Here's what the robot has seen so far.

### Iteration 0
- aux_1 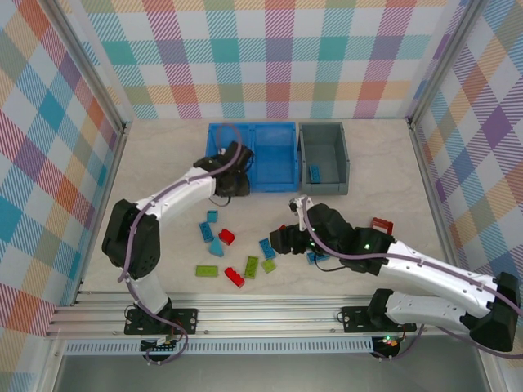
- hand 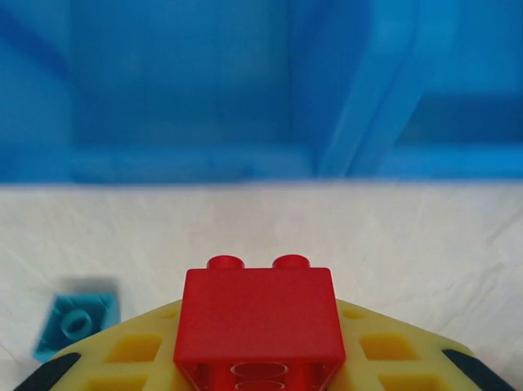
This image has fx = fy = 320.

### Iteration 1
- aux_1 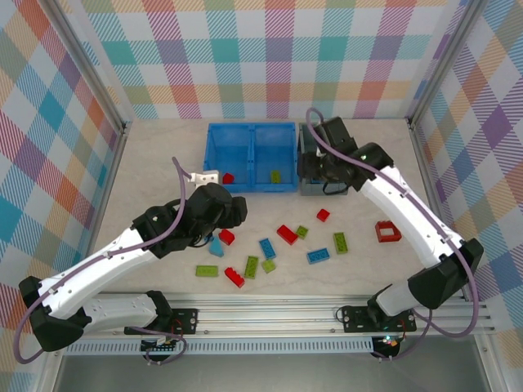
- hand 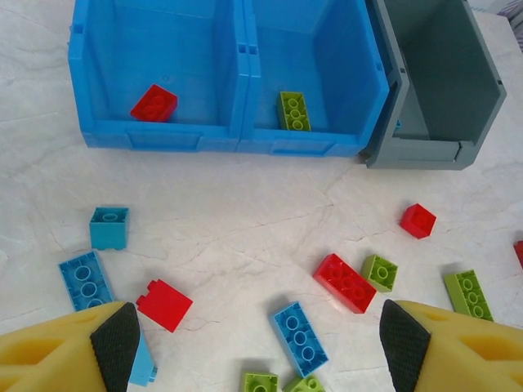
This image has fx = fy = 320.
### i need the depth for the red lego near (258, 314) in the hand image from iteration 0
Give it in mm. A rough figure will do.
Depth: 63 millimetres.

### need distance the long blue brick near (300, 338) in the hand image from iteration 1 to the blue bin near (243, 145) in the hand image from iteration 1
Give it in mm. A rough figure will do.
My estimate is 208 millimetres.

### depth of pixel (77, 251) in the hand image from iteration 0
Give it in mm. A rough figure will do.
It's 184 millimetres away.

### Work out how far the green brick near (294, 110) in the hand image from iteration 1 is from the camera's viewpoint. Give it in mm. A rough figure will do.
405 millimetres.

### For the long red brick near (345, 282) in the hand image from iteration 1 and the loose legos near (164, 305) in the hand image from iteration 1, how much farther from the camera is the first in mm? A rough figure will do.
Something like 65 millimetres.

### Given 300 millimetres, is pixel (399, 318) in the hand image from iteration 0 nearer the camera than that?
Yes

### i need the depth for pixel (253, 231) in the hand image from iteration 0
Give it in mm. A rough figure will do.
Close to 192 millimetres.

